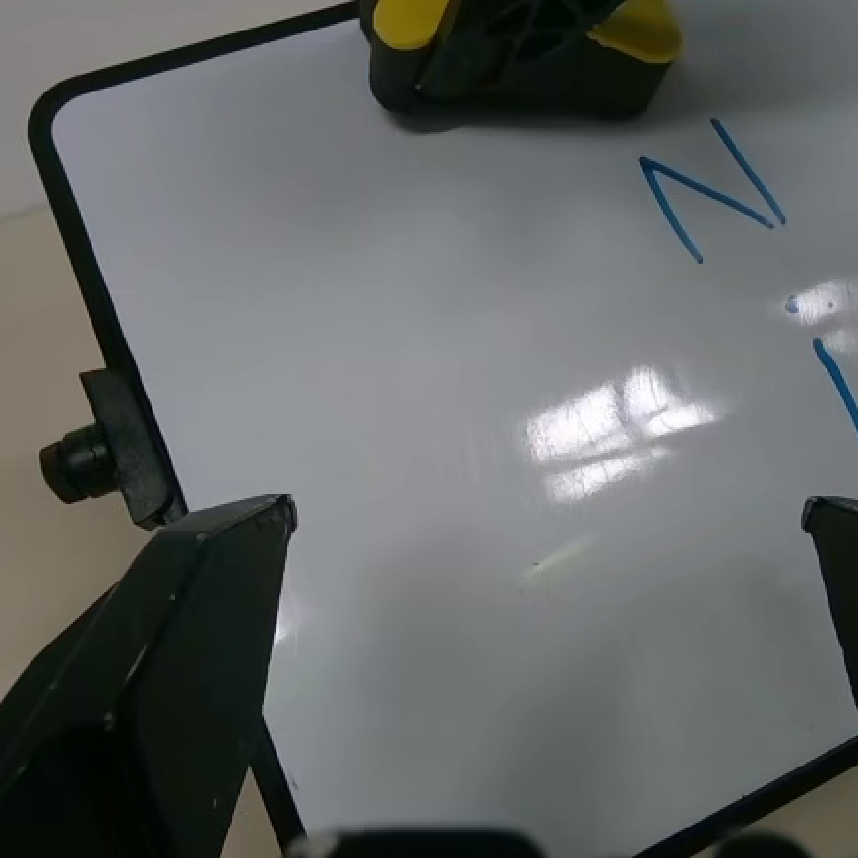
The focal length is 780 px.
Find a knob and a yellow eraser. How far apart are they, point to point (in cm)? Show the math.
Knob: pixel (83, 461), depth ≈ 15.0 cm
Yellow eraser: pixel (522, 38), depth ≈ 15.4 cm
Difference across the image ≈ 12.0 cm
Depth difference = 15.4 - 15.0 = 0.4 cm
Straight-line distance = √(difference across the image² + depth difference²) = √(12.0² + 0.4²) = 12.0 cm
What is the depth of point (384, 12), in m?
0.156
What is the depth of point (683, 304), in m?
0.173
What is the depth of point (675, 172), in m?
0.182
